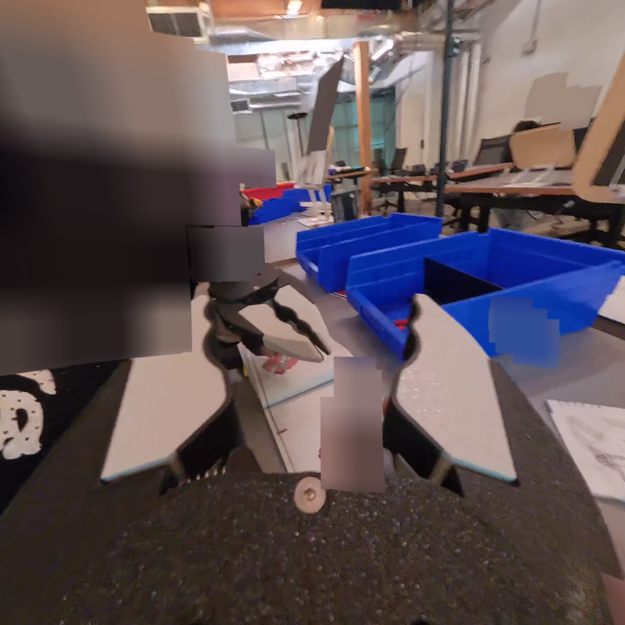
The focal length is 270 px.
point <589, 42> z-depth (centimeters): 322.5
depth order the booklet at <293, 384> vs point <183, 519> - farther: booklet at <293, 384>
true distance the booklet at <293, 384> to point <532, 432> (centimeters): 28.3
